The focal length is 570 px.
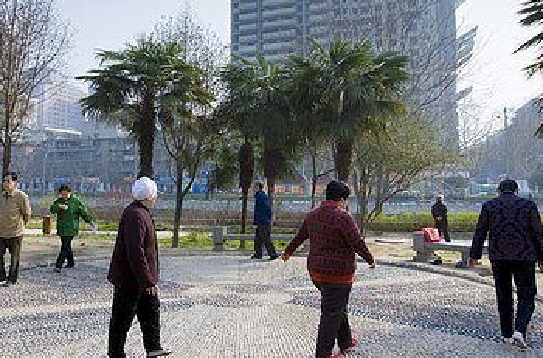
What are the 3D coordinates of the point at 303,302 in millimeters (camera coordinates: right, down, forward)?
(452, 1785, 8467)

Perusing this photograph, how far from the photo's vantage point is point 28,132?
96.0ft

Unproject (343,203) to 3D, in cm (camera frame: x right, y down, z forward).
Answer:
(70, 23, 562)

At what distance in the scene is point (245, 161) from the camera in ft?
59.7

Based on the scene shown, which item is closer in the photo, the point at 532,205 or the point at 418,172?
the point at 532,205

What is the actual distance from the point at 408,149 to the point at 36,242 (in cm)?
1390

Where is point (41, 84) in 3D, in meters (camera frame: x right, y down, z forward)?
(-8.84, -3.63, 21.19)

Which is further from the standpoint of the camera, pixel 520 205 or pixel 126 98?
pixel 126 98

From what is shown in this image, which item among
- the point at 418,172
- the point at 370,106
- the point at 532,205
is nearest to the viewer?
the point at 532,205

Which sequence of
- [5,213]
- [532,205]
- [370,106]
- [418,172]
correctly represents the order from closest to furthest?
[532,205], [5,213], [370,106], [418,172]

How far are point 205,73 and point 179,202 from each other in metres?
4.32

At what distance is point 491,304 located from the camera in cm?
856

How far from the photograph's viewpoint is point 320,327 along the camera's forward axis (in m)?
5.57

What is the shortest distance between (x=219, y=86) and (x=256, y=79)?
208 centimetres

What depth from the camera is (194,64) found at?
18934 millimetres

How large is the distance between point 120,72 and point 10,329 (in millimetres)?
11304

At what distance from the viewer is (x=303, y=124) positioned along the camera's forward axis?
54.9ft

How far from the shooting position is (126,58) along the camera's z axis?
16868 mm

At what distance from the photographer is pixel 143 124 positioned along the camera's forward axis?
16.7 meters

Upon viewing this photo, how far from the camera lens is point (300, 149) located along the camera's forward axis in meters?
18.9

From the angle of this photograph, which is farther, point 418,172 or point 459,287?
point 418,172

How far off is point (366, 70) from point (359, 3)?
16.9 m

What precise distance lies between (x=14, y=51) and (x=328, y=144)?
34.9 ft
